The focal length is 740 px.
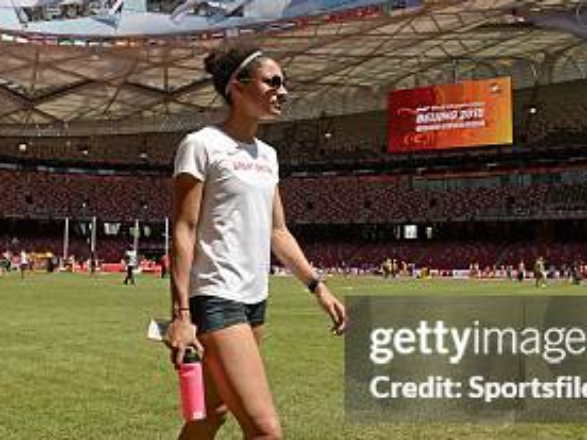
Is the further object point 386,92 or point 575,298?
point 386,92

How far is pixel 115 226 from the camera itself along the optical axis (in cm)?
6901

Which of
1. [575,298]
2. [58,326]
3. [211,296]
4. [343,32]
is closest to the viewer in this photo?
[211,296]

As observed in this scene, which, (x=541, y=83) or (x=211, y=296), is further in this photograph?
(x=541, y=83)

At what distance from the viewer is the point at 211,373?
299cm

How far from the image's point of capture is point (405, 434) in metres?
5.60

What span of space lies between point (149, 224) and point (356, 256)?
20.0 m

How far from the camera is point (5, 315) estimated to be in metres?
14.8

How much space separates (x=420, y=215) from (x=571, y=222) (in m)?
12.1

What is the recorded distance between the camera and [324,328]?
14719 mm

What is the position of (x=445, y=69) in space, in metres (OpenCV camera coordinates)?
(12.09, -12.17, 60.58)

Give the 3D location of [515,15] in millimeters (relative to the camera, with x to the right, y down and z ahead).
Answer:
(13507, -12540, 46556)

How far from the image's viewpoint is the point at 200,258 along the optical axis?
3022mm

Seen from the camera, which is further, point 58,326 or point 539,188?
point 539,188

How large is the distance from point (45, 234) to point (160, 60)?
78.9 ft

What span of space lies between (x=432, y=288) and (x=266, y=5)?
25.4 metres

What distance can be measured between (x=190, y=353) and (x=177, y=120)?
6566cm

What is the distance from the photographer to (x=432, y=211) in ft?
216

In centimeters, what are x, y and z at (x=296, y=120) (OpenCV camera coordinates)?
(20, -966, 7135)

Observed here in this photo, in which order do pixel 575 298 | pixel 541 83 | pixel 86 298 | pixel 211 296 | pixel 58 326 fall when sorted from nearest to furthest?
1. pixel 211 296
2. pixel 575 298
3. pixel 58 326
4. pixel 86 298
5. pixel 541 83

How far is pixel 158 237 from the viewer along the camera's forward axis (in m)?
69.9

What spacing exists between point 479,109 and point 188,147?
4705 centimetres

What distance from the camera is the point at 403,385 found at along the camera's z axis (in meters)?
5.34
